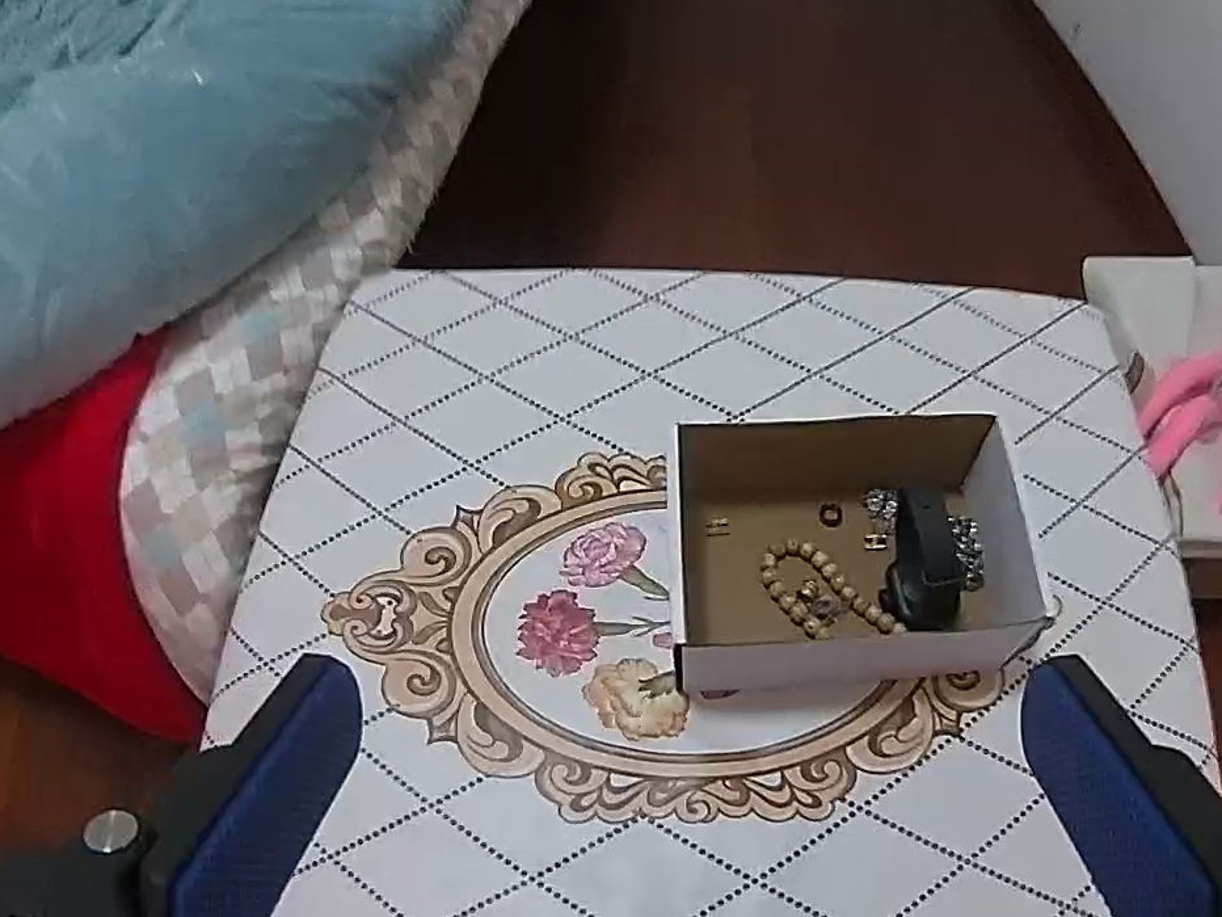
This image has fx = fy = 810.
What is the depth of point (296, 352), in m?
0.514
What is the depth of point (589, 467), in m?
0.457
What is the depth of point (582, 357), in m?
0.504
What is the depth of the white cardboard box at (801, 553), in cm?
41.5
